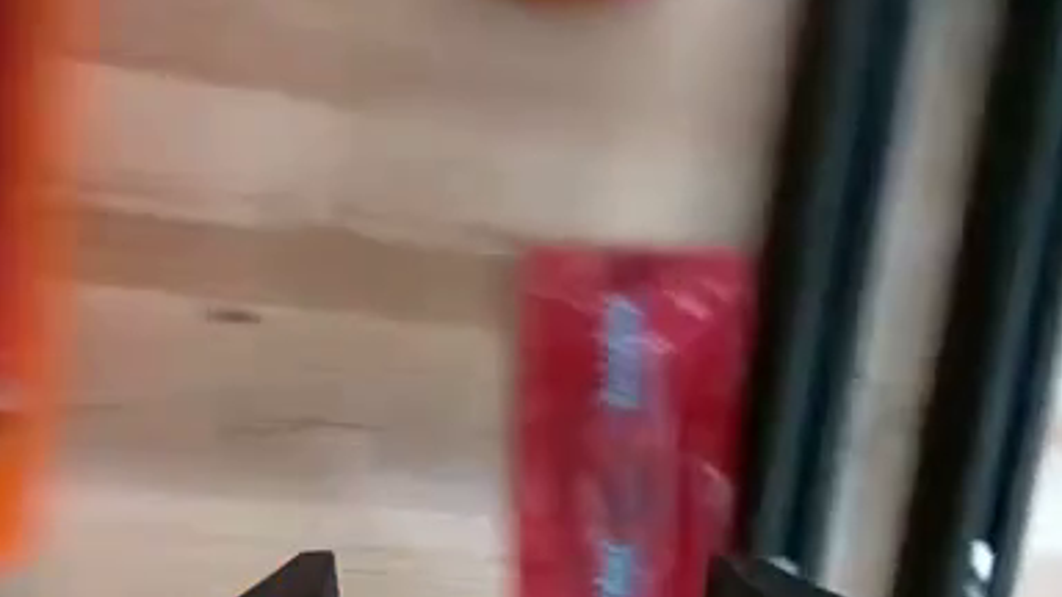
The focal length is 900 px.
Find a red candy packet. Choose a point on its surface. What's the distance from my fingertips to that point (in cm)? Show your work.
Where the fingertips would meet: at (537, 587), depth ≈ 10.9 cm
Red candy packet: at (637, 319), depth ≈ 21.3 cm
Ahead = object depth − fingertip depth = 21.3 − 10.9 = 10.4 cm
Right of the fingertips ≈ 3.4 cm
Down from the fingertips ≈ -4.6 cm
Distance = √(ahead² + right² + down²) = √(10.4² + 3.4² + (-4.6)²) = 11.9 cm
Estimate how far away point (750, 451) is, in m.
0.220
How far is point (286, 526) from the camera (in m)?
0.209
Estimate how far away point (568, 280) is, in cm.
21.1
